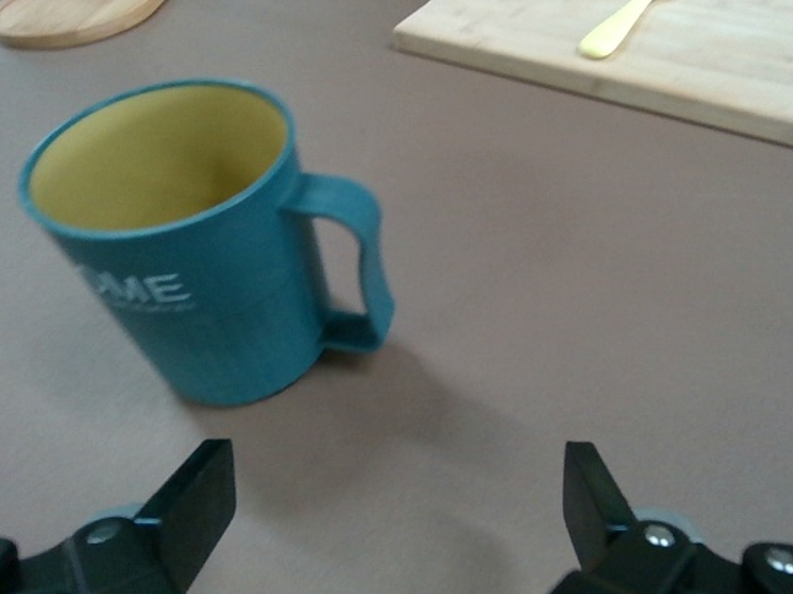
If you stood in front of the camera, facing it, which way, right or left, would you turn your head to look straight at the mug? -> right
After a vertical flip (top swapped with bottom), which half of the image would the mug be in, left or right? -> left
